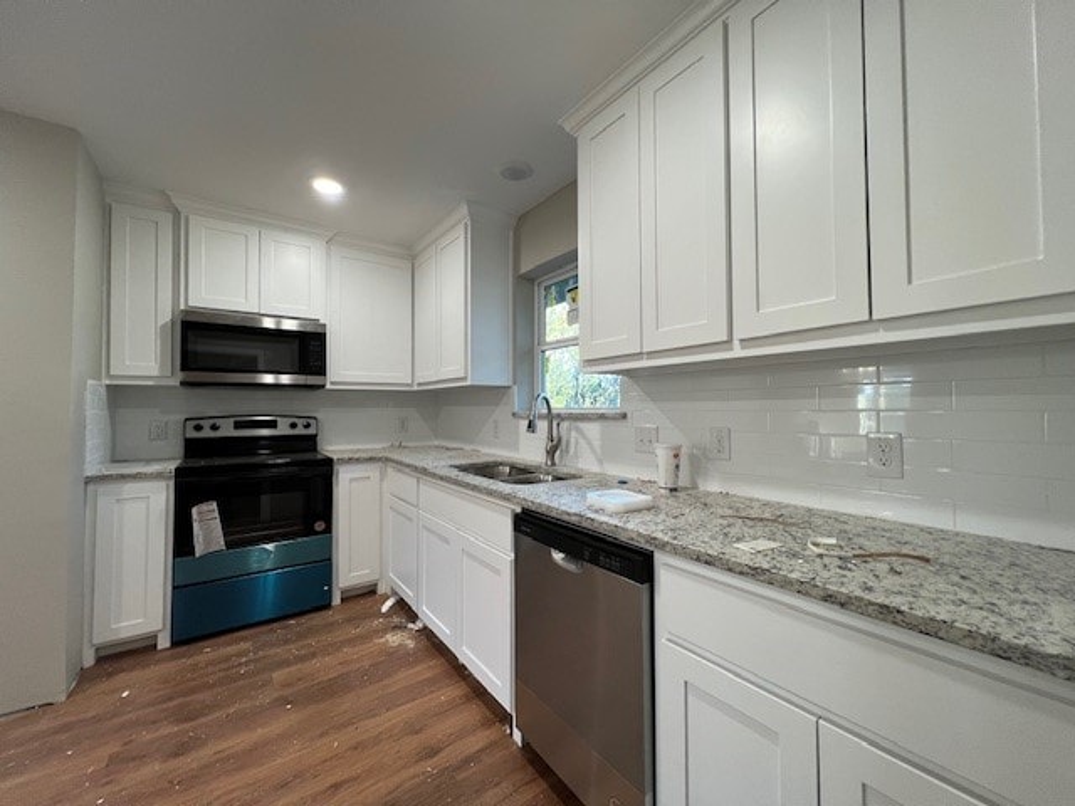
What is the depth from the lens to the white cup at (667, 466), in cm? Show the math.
Edge pixels: (669, 443), (669, 490)
Actual size parallel to the image plane ≈ 17.4 cm
Size in pixels = 490 - 443 = 47 px
Focal length ≈ 440 px
Distance from the camera = focal length · actual size / size in pixels = 440 · 17.4 / 47 = 162.9 cm
